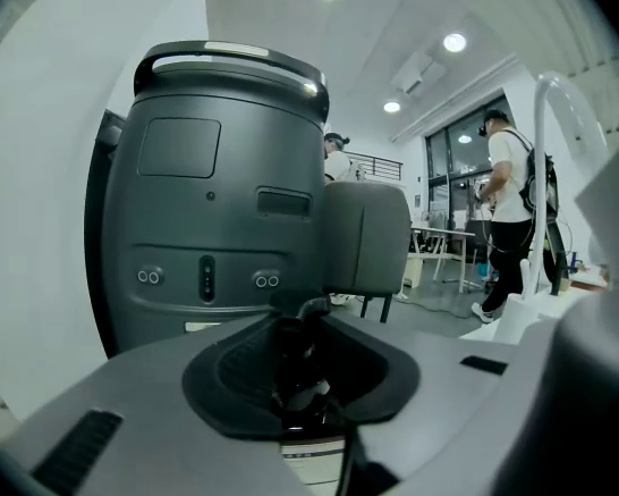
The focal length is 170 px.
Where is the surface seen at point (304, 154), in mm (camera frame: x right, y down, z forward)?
(-9, -205, 345)

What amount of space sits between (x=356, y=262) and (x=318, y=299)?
0.534 meters

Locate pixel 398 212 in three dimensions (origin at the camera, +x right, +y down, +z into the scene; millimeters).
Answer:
(305, -115, 543)

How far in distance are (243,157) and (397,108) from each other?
6.615m

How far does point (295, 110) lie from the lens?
0.316 m

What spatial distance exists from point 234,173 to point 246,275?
0.644 ft

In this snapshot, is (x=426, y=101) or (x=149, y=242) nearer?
(x=149, y=242)

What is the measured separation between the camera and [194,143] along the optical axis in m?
0.240

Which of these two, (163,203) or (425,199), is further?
(425,199)

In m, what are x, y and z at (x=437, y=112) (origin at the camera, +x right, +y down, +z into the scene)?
(4.048, -4.020, 3.682)

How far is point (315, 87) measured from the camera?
29.7cm

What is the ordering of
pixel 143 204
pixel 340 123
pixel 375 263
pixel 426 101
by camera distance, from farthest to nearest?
pixel 340 123 > pixel 426 101 > pixel 375 263 > pixel 143 204

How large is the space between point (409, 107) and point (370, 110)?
135.3 cm

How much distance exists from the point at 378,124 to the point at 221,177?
23.923 feet

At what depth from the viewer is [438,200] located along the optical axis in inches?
196.19

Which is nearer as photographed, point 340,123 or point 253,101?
point 253,101

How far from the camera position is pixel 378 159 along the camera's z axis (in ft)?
19.003

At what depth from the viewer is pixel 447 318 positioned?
120.0 centimetres

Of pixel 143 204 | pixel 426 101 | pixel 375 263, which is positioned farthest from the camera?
pixel 426 101

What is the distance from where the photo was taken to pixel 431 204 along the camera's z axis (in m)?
5.290

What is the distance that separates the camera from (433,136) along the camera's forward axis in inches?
182.32

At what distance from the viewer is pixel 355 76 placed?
3368 millimetres

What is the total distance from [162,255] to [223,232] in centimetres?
12.6
